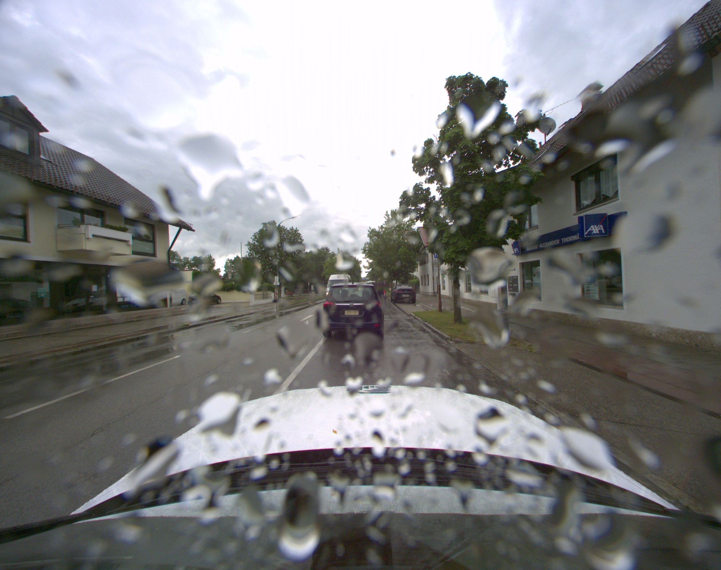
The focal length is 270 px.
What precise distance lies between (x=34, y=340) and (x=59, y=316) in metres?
4.07

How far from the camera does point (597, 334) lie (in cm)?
738

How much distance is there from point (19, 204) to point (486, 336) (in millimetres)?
19065

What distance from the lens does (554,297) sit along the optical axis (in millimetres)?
9942

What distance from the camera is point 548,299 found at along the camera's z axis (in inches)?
407

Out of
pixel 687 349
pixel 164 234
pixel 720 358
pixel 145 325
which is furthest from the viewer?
pixel 164 234

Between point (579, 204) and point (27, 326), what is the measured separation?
20.5 meters

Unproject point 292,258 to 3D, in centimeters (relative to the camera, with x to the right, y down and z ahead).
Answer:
(-1036, -350, 3846)

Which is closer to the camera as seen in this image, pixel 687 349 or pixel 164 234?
pixel 687 349

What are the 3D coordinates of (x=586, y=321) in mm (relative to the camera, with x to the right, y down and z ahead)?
(6908, 1177, 8441)

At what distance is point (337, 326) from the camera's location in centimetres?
732

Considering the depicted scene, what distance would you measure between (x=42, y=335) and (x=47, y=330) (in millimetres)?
573

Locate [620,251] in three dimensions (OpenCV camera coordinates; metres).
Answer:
(6.66, -0.83, 7.04)

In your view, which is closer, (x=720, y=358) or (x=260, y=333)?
(x=720, y=358)

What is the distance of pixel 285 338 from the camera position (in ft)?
25.9

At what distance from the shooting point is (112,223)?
1512 cm

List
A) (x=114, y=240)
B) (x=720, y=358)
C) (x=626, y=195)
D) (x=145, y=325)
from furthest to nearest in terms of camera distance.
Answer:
1. (x=114, y=240)
2. (x=145, y=325)
3. (x=626, y=195)
4. (x=720, y=358)

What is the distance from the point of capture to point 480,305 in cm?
1734

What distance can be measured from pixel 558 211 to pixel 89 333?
719 inches

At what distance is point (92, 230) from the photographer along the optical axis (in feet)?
41.8

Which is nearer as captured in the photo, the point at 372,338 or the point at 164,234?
the point at 372,338

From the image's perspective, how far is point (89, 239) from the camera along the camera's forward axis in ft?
41.4

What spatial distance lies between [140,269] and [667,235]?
920 inches
